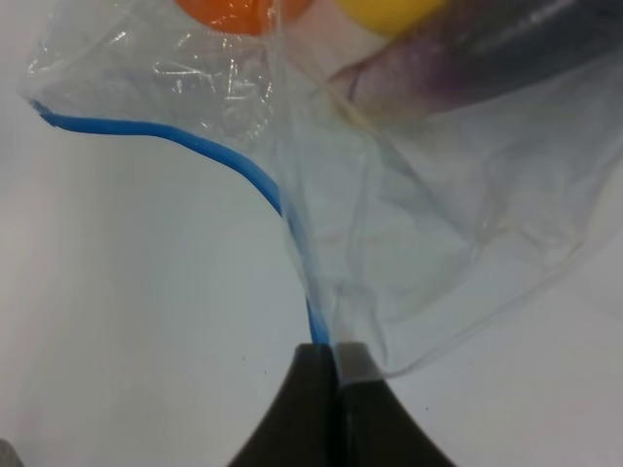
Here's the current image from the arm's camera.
How far does the camera sit from the blue zipper strip at <195, 146>? Answer in a sentence.

By my estimate, the blue zipper strip at <195, 146> is 10.8 inches from the camera.

Distance of the blue zipper strip at <195, 146> relative to the surface at <91, 418>? Reply in plain English.

Straight-line distance, the surface at <91, 418> to the blue zipper strip at <195, 146>: 5.8 inches.

Would you say the surface at <228, 82> sits under 5 inches away from the camera?

Nope

Any idea how far the surface at <563, 241> is from the surface at <228, 82>? Answer in a sentence.

Going straight from the surface at <563, 241> to the surface at <228, 82> covers 6.3 inches.

Are the camera and the surface at <546, 207> more than 17 inches apart?

Nope

Estimate the distance that separates the surface at <546, 207> and the surface at <264, 406>. Answer in a sentence.

Measured in 3D, the distance from the surface at <546, 207> to the surface at <264, 406> is 5.1 inches.

Guess how far the surface at <563, 177> is from the lens. Answer in a sentence.

From the lens, the surface at <563, 177> is about 6.9 inches away.

